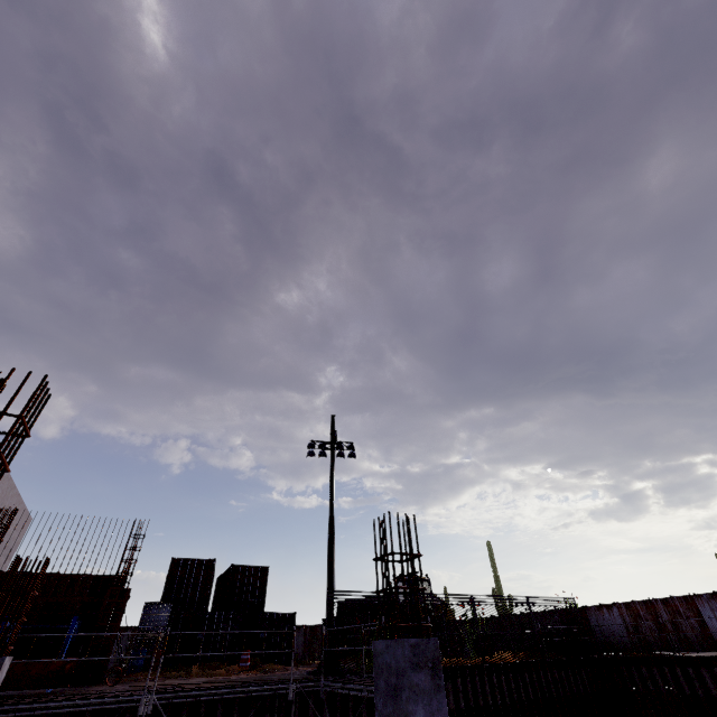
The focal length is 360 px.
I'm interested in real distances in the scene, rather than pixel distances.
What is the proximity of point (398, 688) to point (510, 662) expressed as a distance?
1807 centimetres

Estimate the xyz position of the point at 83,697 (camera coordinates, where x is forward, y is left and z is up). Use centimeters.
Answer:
(908, 696, -858)

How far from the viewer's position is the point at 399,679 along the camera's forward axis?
4.05m

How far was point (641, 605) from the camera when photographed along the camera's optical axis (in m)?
19.7

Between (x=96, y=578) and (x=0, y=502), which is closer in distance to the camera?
(x=96, y=578)

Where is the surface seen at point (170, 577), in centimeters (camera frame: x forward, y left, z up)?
(2027, 1061, -1238)

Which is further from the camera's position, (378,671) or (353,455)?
(353,455)

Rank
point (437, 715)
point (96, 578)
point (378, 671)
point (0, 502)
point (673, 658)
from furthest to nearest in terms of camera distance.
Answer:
point (0, 502), point (673, 658), point (96, 578), point (378, 671), point (437, 715)

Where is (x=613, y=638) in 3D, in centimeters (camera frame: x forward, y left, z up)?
(2041, -1451, -1591)

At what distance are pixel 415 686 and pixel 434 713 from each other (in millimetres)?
323

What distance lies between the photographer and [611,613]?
20844 mm

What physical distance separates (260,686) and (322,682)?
1.88m

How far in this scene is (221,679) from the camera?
1247 cm

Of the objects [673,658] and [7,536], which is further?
[7,536]

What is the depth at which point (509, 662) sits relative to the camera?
16.9 meters

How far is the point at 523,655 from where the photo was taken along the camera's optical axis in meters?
19.1

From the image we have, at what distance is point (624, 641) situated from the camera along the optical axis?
784 inches

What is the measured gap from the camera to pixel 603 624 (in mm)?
21000

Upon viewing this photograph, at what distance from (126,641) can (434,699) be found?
28.5 metres

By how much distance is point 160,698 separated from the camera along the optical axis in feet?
34.1

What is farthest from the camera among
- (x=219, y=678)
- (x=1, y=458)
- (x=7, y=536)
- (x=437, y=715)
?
(x=7, y=536)

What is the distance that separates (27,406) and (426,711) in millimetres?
5487

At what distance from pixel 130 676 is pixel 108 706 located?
252 inches
